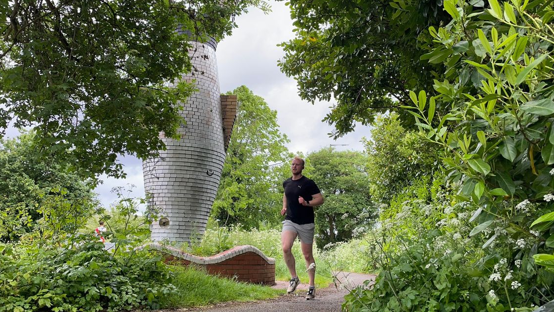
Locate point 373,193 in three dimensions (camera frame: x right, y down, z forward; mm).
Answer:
(2984, 1156, 11987)

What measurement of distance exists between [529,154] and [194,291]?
4401mm

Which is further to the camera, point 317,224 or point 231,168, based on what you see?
point 317,224

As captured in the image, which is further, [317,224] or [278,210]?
[317,224]

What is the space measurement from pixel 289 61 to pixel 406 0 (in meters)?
4.44

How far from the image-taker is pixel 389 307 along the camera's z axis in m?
2.76

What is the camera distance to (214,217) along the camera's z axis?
25.0 m

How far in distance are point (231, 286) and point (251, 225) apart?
68.4 ft

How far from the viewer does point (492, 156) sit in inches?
64.7

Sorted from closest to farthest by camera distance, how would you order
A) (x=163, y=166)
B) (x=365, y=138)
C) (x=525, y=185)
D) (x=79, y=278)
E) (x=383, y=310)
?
(x=525, y=185)
(x=383, y=310)
(x=79, y=278)
(x=163, y=166)
(x=365, y=138)

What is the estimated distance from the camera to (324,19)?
5353mm

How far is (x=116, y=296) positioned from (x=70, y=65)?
111 inches

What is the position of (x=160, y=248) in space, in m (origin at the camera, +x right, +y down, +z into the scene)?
(-1.93, 1.53, 6.41)

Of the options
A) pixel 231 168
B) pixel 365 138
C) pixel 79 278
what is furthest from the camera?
pixel 231 168

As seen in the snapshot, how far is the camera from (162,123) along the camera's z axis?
6550mm

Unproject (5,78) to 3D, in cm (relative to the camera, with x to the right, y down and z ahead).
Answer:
(-322, -92, 458)

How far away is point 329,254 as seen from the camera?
139 inches

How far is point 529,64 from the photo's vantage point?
1.36 meters

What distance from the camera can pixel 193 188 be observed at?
26.8ft

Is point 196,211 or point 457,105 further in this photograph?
point 196,211

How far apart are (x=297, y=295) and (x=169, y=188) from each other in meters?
3.56

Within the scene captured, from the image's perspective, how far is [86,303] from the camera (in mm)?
3977

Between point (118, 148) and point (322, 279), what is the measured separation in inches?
225
